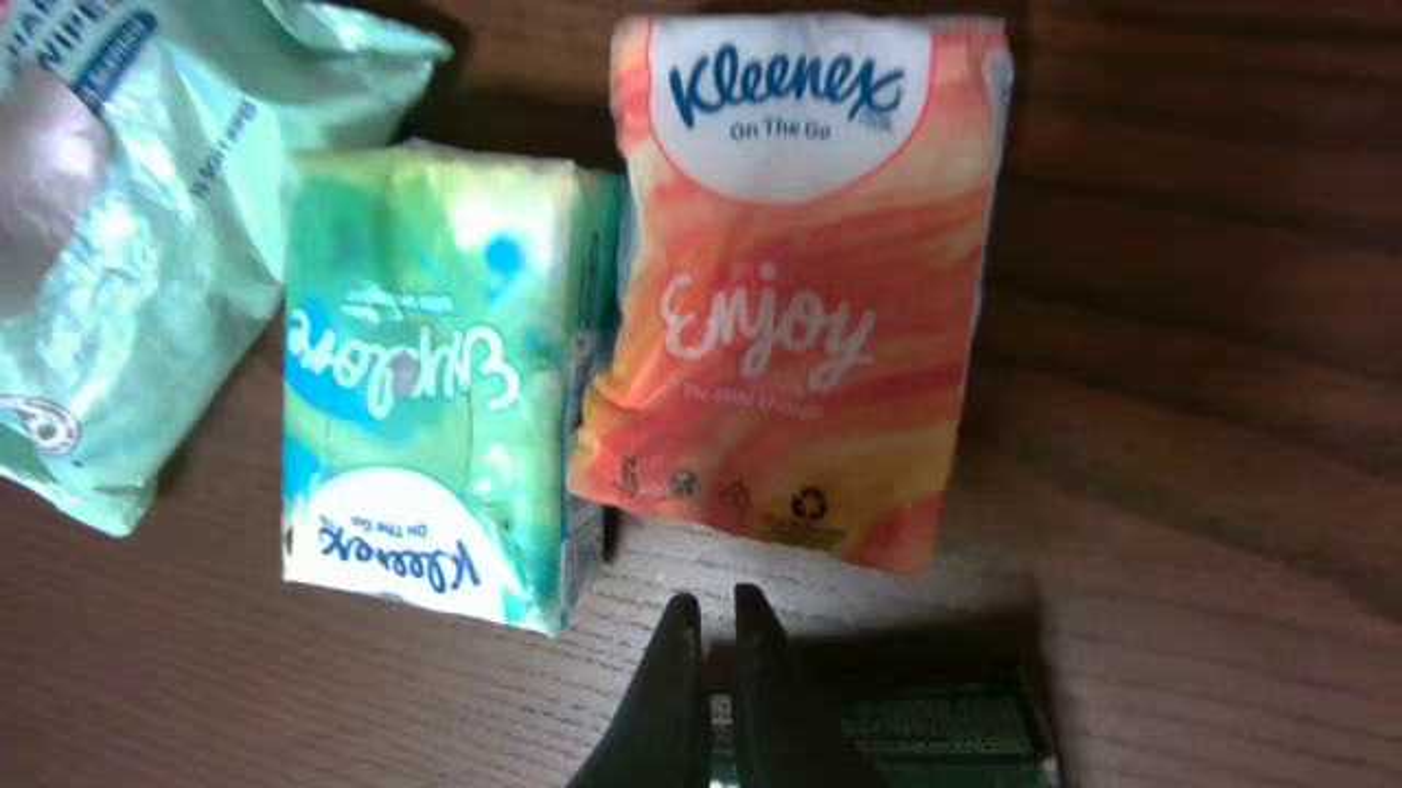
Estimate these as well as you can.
- If a waterline drawn on the image rose steadily from its bottom edge, which of the teal tissue pack at (450, 248) or the orange Kleenex pack at (811, 123) would it reach first?
= the teal tissue pack
- If a divider were set up midway between the teal tissue pack at (450, 248) and the teal wipes pack at (167, 95), which compartment would the teal tissue pack at (450, 248) end up in, from the camera's view: right or left?
= right
- If the teal wipes pack at (167, 95) and the orange Kleenex pack at (811, 123) were packed into a tray keeping their left-to-right order from the photo, which end would the orange Kleenex pack at (811, 123) go in, right or left?
= right
- After mirroring the image top-to-bottom, which would appear higher, the teal tissue pack at (450, 248) or the orange Kleenex pack at (811, 123)?
= the teal tissue pack
- Panning which way, left or right, would be sensible if you want the dark green packet at (947, 736) centred in the shot?
= right
